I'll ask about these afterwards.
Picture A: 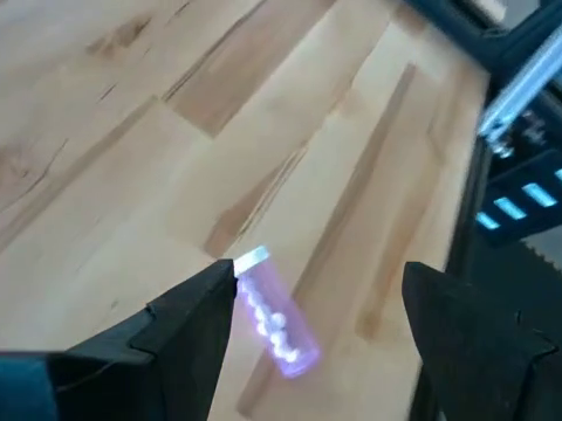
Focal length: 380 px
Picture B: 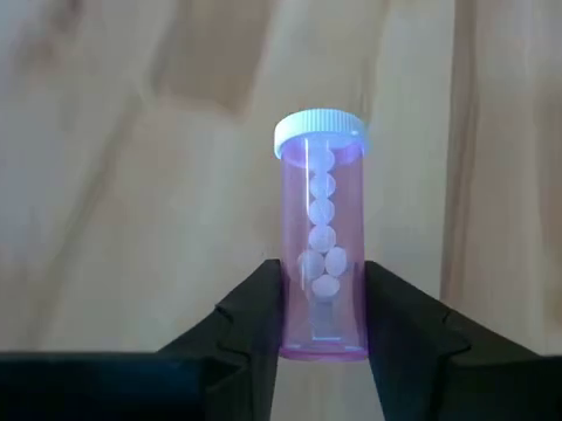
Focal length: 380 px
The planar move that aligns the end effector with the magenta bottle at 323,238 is 0.002 m left and 0.017 m up.
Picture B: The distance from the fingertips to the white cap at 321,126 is 0.043 m.
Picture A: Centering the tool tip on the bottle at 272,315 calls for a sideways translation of 0.020 m left.
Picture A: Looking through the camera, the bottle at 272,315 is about 0.190 m away.
